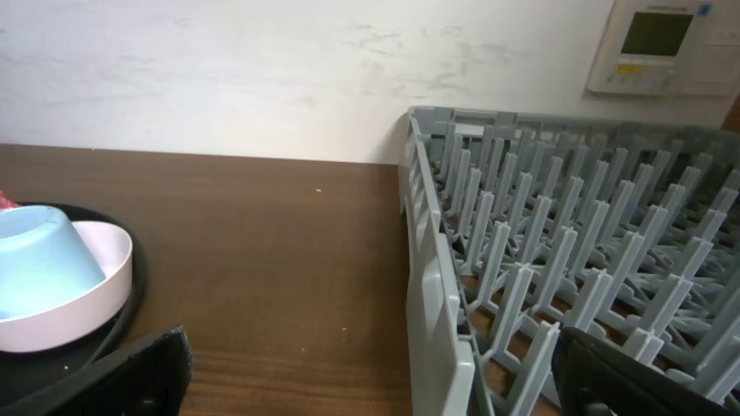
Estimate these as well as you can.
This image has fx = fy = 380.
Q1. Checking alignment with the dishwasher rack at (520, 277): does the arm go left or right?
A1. right

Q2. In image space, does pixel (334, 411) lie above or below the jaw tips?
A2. below

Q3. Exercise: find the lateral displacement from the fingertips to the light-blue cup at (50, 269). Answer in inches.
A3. left 8.9 in

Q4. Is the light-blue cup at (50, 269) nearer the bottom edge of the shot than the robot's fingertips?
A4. nope

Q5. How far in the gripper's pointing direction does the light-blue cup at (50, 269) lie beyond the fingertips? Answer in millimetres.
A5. roughly 149 mm

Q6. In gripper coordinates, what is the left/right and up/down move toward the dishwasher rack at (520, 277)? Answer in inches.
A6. right 4.1 in / down 3.1 in

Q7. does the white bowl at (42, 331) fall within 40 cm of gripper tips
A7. yep

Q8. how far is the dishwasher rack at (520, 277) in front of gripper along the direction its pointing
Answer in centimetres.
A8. roughly 13.9 cm

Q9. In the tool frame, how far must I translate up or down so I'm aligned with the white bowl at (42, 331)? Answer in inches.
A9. down 4.6 in

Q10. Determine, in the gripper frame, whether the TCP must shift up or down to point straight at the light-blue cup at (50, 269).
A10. down

